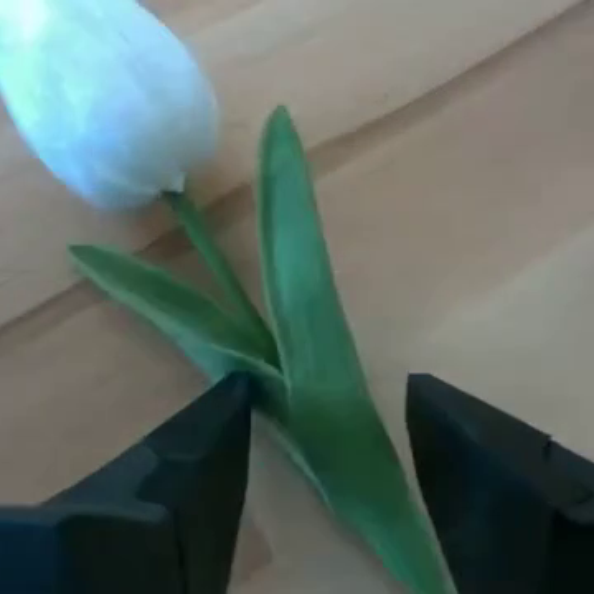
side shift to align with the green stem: Left 30 mm.
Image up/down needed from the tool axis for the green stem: Up.
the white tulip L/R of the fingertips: Left.
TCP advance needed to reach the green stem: 16 mm.
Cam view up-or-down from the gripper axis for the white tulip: Up.
